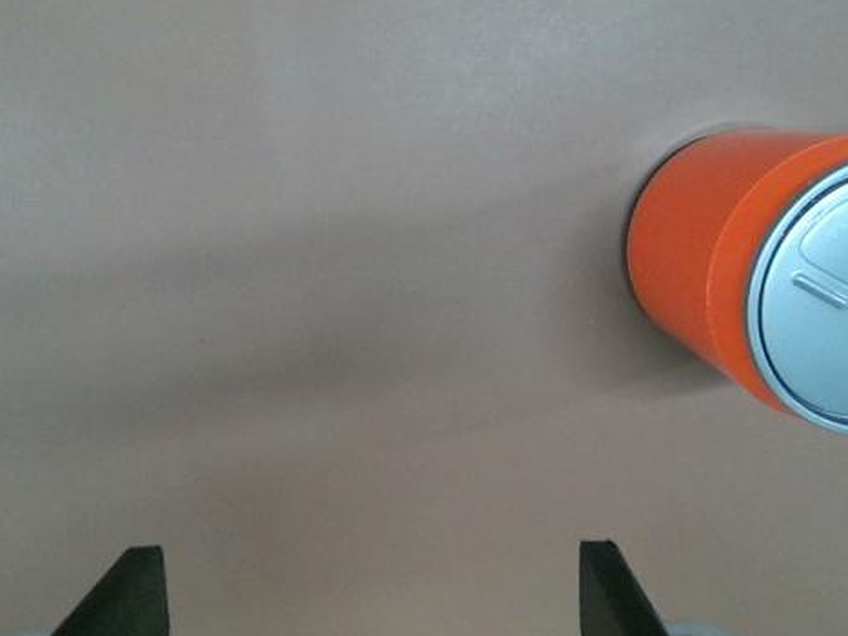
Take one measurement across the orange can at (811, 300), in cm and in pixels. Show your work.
True span ≈ 16.9 cm
Opposite edges: (811, 133), (811, 420)
Apparent span = 420 - 133 = 287 px
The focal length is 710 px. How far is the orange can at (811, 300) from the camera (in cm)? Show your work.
Depth = focal length × true span / apparent span = 710 × 16.9 / 287 = 41.8 cm
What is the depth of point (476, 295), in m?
0.60
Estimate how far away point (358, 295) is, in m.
0.60
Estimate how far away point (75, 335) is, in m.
0.60
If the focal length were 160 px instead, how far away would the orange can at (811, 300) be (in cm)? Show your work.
Depth = focal length × true span / apparent span = 160 × 16.9 / 287 = 9.4 cm
